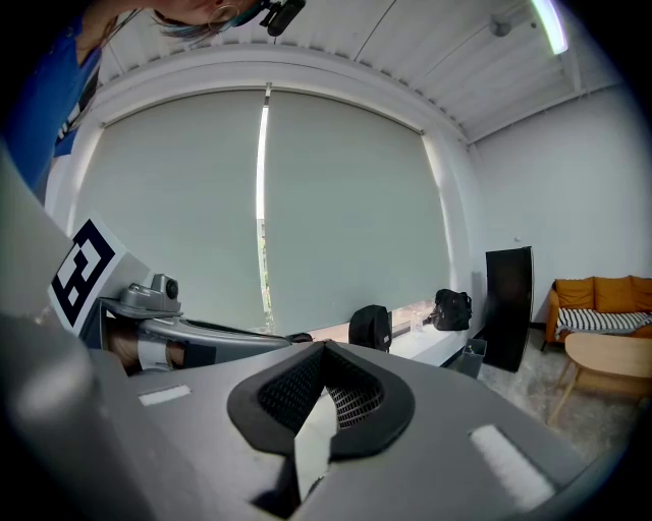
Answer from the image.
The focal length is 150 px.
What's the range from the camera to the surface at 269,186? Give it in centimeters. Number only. 82.6
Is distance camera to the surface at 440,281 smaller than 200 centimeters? yes
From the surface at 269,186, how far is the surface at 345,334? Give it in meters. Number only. 1.103
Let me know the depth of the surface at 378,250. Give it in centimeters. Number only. 106.0
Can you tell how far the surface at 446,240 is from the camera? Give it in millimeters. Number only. 1396
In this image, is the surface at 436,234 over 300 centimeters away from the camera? no
